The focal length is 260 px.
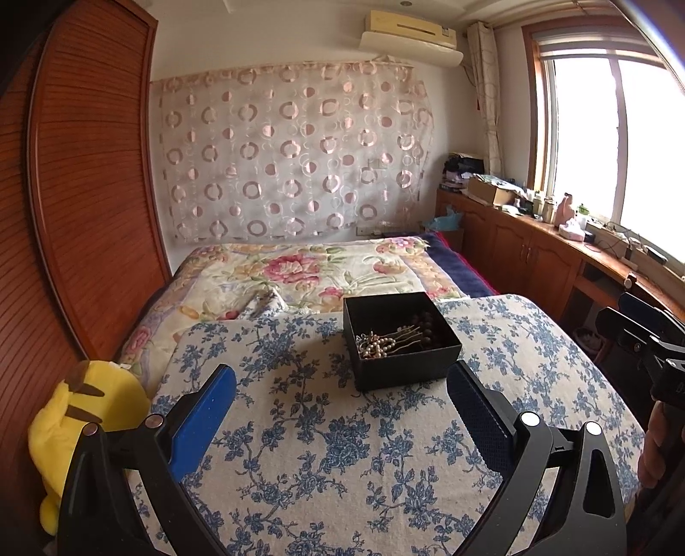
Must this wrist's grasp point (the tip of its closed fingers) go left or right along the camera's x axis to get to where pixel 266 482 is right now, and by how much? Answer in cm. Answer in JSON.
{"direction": "left", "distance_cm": 7.3}

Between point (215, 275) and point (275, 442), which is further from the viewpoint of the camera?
point (215, 275)

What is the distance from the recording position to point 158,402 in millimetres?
262

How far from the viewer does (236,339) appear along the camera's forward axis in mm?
381

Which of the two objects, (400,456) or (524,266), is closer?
(400,456)

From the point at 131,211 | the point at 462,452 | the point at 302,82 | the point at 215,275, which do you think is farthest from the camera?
the point at 302,82

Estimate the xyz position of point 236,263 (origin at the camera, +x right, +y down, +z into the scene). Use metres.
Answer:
(-0.539, -0.141, 1.261)

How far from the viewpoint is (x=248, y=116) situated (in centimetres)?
159.6

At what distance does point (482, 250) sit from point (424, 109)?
1286 millimetres

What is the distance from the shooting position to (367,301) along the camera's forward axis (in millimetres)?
381

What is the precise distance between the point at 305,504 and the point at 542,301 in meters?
1.58

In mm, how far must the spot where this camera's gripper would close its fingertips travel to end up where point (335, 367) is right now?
218

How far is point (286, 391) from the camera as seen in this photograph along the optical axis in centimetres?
30.1

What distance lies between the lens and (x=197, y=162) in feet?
5.49

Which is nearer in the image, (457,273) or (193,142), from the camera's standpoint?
(457,273)

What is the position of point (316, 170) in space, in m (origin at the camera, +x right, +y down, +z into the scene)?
(-0.205, -0.951, 1.927)

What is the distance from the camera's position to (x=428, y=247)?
144.7 centimetres

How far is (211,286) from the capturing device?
3.353 ft

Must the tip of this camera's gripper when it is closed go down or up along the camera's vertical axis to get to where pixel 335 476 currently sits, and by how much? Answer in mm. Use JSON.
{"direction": "down", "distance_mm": 143}

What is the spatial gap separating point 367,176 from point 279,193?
72.5 centimetres

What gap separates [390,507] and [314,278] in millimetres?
1022

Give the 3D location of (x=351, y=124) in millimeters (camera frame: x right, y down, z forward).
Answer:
(72, -1311, 1773)

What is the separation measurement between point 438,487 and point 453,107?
2.60 m

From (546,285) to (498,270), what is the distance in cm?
42.7

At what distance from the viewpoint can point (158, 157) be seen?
1.55 m

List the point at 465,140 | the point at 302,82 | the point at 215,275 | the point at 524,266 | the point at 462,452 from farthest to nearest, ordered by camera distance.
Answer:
the point at 465,140
the point at 302,82
the point at 524,266
the point at 215,275
the point at 462,452

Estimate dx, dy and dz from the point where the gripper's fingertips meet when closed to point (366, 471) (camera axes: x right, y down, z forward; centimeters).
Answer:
(2.4, 14.1, 8.1)
